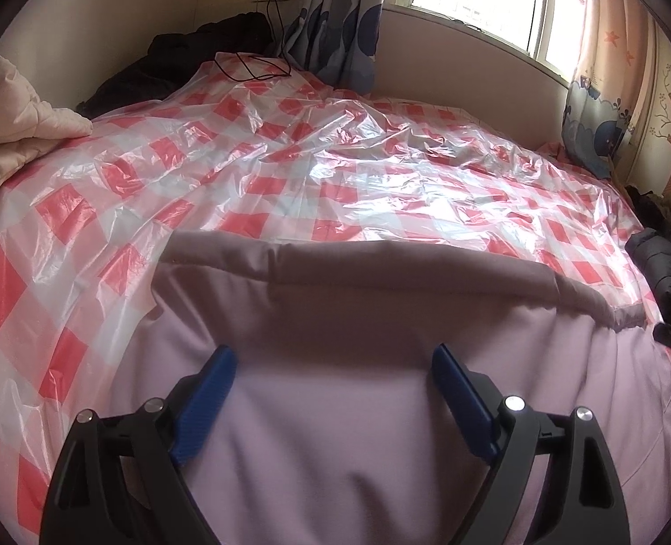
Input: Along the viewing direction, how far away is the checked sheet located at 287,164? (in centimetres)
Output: 43.1 centimetres.
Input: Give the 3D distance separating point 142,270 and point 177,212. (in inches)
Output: 4.2 inches.
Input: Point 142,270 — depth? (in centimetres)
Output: 21.5 centimetres.
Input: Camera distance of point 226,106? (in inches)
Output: 19.1 inches.
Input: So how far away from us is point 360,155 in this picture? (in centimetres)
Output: 49.7 centimetres.
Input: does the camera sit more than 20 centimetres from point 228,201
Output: Yes.
